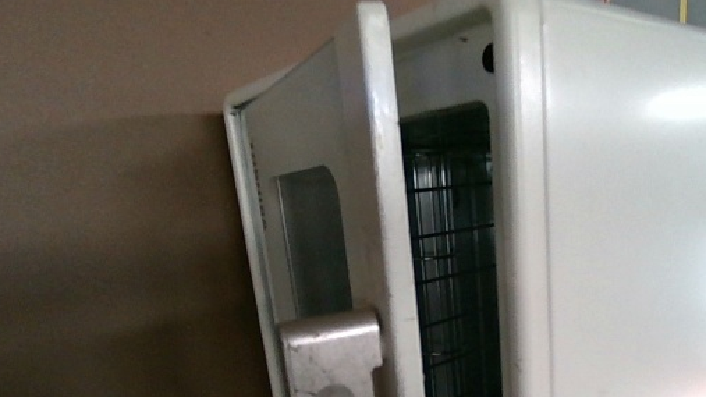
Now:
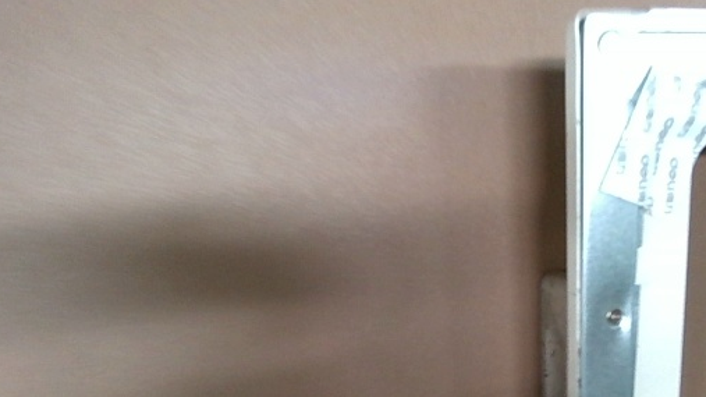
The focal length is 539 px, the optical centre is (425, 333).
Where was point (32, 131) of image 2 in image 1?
out of view
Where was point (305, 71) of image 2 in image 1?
out of view
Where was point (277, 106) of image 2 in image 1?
out of view
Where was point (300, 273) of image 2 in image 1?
out of view
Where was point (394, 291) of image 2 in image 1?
out of view
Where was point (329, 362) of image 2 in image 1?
out of view
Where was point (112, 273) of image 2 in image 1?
out of view
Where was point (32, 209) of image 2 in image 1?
out of view
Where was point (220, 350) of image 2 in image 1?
out of view
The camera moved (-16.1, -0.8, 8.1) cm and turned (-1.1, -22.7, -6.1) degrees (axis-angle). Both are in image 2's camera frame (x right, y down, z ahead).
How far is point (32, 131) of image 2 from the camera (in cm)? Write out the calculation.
Match in image 1: out of view, so can't triangulate
Depth ≈ 13.6 cm
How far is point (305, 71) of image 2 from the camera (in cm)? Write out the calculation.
Match in image 1: out of view, so can't triangulate
Depth ≈ 15.4 cm
